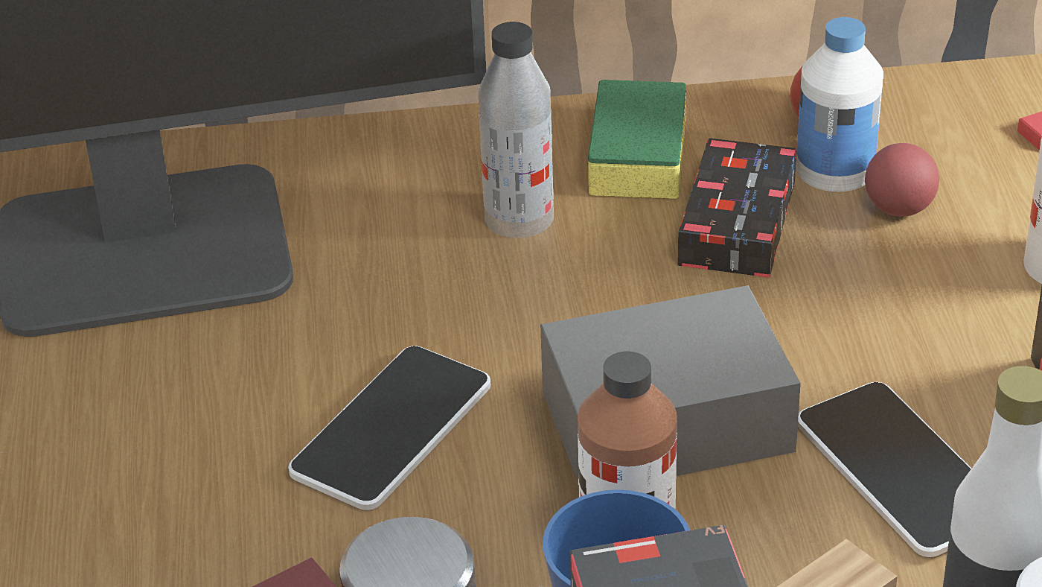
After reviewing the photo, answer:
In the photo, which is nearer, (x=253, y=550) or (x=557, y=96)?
(x=253, y=550)

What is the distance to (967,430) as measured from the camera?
1.515 metres

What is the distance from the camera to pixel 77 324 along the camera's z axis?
5.324ft

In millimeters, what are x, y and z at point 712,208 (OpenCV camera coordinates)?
(145, -64, 1663)

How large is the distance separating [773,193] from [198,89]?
44.1 centimetres

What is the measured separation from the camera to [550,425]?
153.2 cm

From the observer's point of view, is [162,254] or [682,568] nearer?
[682,568]

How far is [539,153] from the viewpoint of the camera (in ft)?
5.429

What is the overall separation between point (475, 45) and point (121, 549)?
1.517 feet

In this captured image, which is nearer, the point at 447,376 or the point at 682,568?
the point at 682,568

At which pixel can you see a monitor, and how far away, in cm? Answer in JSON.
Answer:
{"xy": [177, 81], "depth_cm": 160.6}

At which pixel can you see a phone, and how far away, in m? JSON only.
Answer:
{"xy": [890, 461], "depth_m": 1.482}

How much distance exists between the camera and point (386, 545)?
1.398m

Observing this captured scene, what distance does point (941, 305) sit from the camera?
1.619 meters

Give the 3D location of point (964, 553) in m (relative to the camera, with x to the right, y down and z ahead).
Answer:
(0.256, 0.150, 1.267)

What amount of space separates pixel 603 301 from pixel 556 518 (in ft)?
1.094

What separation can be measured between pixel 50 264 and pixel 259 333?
0.183m

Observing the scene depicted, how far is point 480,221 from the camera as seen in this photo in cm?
171.6

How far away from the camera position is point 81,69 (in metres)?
1.583
